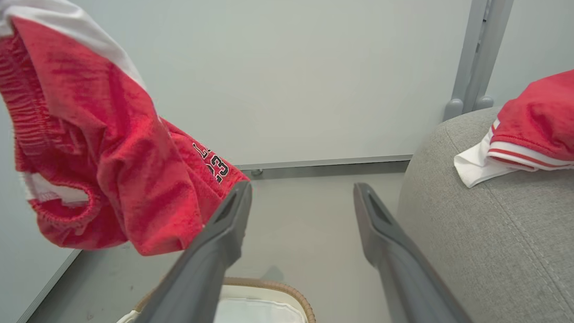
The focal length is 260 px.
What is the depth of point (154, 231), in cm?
19.3
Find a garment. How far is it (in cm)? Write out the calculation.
Pixel: (126, 181)
Edge pixels: (15, 168), (129, 59)
Span in the image = √((129 - 15)² + (168 - 59)²) = 158 px
True span ≈ 9.5 cm
Depth = focal length × true span / span in the image = 260 × 9.5 / 158 = 15.6 cm
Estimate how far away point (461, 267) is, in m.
0.260
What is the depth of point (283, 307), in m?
0.409
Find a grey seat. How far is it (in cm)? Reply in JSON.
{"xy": [519, 237], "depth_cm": 21.7}
